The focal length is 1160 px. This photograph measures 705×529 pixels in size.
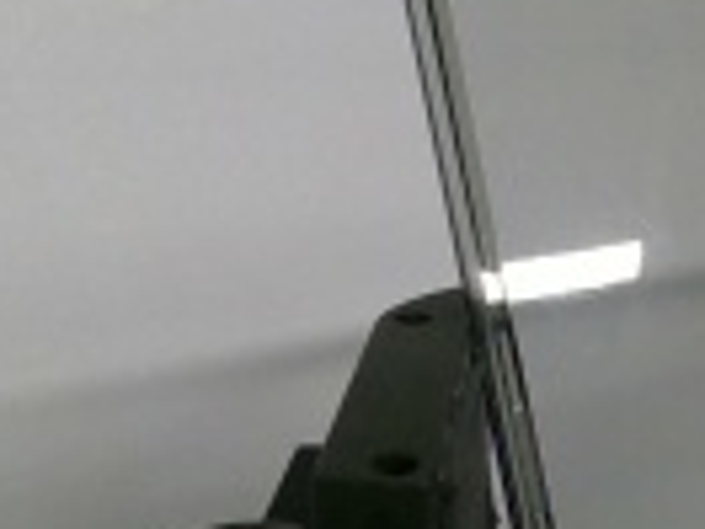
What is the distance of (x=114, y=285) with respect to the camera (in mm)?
158

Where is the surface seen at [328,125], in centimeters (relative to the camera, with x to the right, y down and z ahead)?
(-0.3, -2.1, 18.6)

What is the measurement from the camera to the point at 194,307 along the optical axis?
16.0 cm

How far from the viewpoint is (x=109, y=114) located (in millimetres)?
175

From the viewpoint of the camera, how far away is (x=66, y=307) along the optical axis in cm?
15.5

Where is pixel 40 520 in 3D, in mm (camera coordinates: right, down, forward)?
(-34, 29, 138)

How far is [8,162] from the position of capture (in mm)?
165

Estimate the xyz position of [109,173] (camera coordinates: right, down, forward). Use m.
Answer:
(-0.032, -0.012, 0.169)

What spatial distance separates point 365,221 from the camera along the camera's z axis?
17.6 cm

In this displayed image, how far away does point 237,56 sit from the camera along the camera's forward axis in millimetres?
188

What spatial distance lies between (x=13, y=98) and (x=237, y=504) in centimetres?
6.6

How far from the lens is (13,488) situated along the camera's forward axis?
139 mm

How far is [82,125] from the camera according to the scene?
0.17 m
